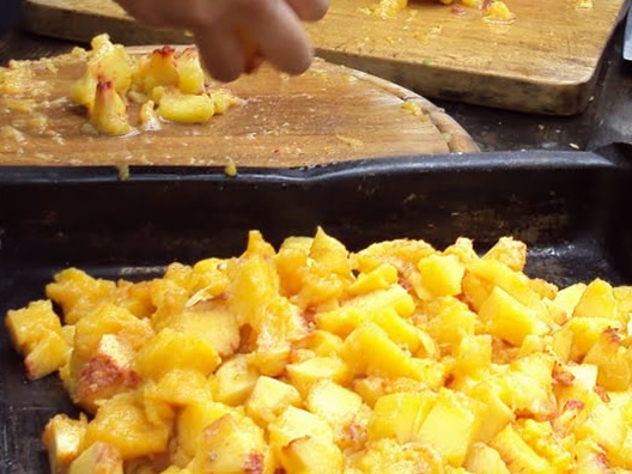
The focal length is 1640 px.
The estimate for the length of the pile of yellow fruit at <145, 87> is 0.4 feet.
